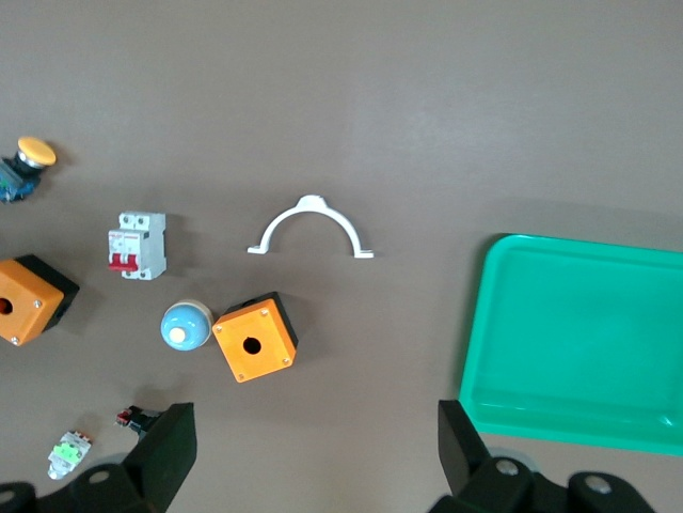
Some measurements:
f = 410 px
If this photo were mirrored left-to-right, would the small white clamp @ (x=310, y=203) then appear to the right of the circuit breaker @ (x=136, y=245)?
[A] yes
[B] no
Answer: [B] no
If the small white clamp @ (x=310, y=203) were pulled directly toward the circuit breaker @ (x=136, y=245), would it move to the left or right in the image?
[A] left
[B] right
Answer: [A] left
